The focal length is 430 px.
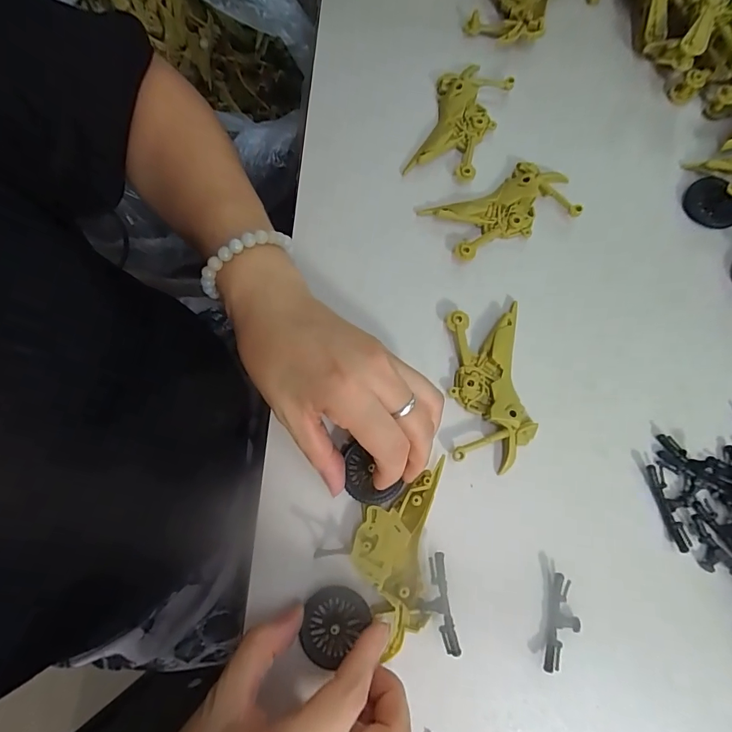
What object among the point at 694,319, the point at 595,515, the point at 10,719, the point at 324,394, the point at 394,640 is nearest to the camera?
the point at 324,394

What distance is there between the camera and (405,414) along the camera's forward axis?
20.8 cm

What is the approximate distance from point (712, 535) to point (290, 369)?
0.259 m

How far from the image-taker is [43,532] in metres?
0.370

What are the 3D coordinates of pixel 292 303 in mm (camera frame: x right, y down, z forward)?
(-37, -32, 218)

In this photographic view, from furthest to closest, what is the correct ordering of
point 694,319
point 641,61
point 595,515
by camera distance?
point 641,61
point 694,319
point 595,515

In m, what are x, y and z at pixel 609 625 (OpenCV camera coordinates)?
(0.136, 0.145, 0.238)

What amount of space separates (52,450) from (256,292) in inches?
11.95

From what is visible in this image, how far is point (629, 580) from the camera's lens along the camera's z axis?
24.2cm

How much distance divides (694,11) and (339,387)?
0.370 meters

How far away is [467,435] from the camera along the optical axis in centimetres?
26.2

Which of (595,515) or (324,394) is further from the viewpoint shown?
(595,515)

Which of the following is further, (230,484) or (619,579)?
(230,484)

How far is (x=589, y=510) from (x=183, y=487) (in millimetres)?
354

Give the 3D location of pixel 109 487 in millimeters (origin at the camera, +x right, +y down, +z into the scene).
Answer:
(-239, 114, 398)

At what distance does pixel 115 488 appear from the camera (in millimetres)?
400

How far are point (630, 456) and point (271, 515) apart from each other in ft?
0.716

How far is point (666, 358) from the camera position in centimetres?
28.0

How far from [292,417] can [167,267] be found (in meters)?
0.392

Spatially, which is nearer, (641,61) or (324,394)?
(324,394)

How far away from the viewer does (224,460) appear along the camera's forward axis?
43.1cm

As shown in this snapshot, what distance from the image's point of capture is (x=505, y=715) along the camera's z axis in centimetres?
22.9

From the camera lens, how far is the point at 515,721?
228mm
